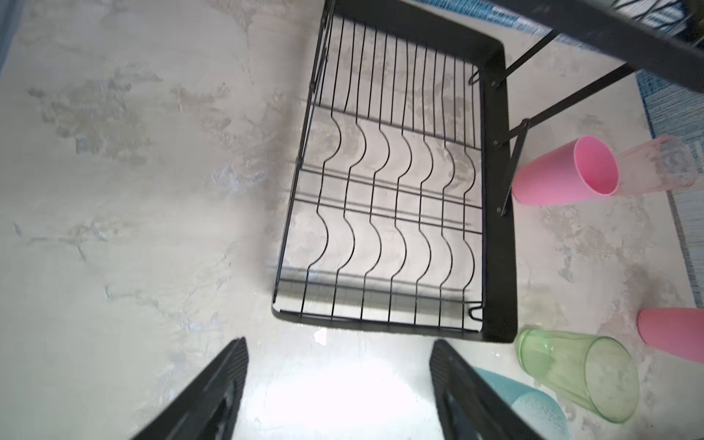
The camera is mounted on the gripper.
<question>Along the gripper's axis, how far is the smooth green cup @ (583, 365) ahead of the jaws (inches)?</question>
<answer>Projected onto the approach axis, the distance from the fingertips to the smooth green cup @ (583, 365) comes to 4.3 inches.</answer>
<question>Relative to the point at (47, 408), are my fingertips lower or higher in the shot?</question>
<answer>The fingertips are higher in the shot.</answer>
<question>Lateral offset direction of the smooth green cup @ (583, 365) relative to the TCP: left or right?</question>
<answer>To grasp the smooth green cup @ (583, 365), the jaws have to slide right.</answer>
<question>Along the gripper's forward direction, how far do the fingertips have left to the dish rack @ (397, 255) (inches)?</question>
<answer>For the fingertips to be even with the dish rack @ (397, 255), the arm must advance 8.5 inches.</answer>
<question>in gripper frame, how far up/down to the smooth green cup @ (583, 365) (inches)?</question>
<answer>The up/down offset of the smooth green cup @ (583, 365) from the tool axis, in the gripper's frame, is 7.1 inches down.</answer>
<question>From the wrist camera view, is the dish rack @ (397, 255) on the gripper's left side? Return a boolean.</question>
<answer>False</answer>
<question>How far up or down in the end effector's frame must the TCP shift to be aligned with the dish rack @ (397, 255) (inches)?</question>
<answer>The up/down offset of the dish rack @ (397, 255) from the tool axis, in the end effector's frame, is 4.4 inches down.</answer>
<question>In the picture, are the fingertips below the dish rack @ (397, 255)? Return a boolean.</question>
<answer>True.</answer>
